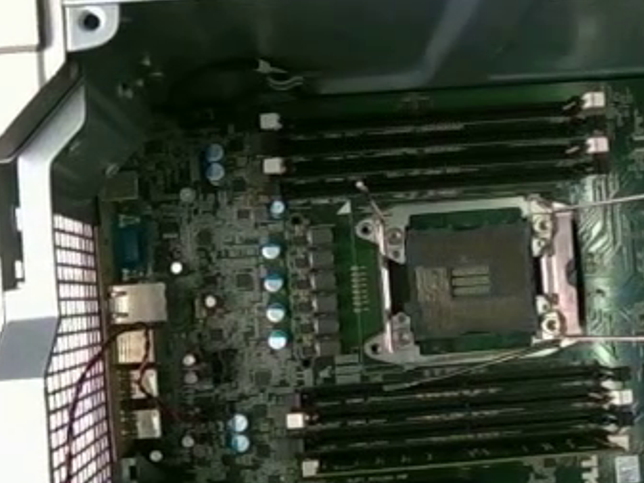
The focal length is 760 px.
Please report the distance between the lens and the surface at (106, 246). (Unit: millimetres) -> 332 millimetres
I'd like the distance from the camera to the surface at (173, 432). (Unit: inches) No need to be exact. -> 14 inches
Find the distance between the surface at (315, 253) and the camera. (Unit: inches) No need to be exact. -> 14 inches
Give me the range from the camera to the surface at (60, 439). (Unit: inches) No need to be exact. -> 9 inches
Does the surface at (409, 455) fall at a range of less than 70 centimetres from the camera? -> yes
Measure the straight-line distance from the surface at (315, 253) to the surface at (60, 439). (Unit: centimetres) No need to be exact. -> 15 centimetres
